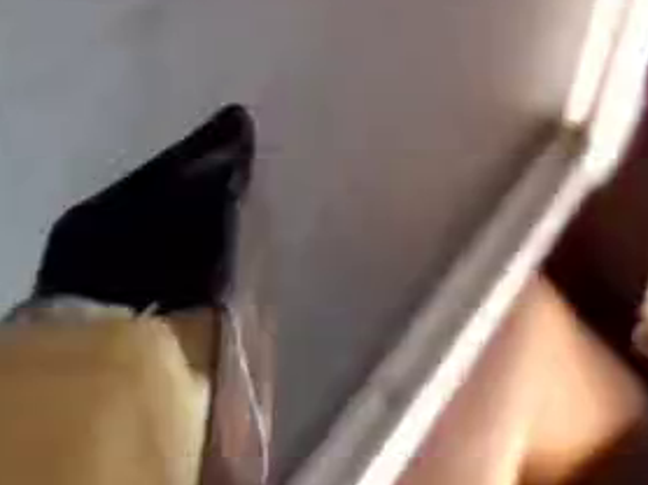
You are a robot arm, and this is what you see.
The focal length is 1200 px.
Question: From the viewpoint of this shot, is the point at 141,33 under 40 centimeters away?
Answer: Yes.

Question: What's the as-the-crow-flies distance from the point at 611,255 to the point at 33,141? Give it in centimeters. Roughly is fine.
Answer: Close to 48 centimeters.

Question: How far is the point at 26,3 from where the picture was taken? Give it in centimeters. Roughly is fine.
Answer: The depth is 25 centimeters.

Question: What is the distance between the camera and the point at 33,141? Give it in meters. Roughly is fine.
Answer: It's roughly 0.27 meters from the lens.

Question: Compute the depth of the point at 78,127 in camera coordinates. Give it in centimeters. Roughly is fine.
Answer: I'd say 27 centimeters.

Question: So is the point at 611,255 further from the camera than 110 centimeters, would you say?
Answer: No.

